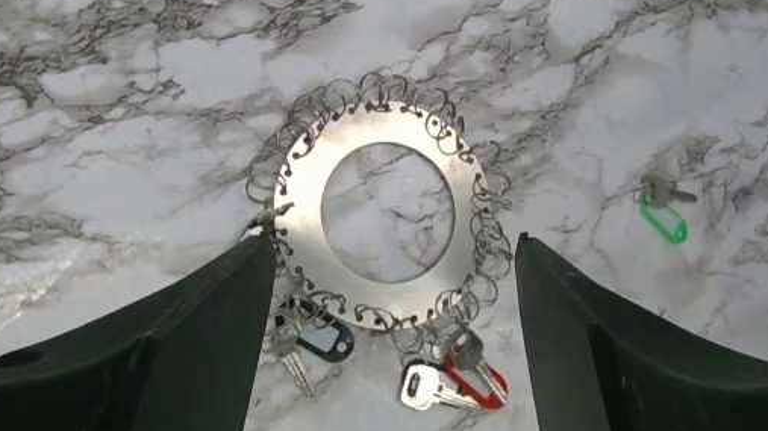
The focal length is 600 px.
<question>Seen from the reverse side of a transparent slide of this photo, which side of the green tag at x=665, y=220 is the key at x=423, y=389 on: right or left?</question>
<answer>right</answer>
<question>A curtain drawn across the picture starting from the left side would cover which first, the green tag at x=665, y=220 or the key at x=423, y=389?</question>
<answer>the key</answer>
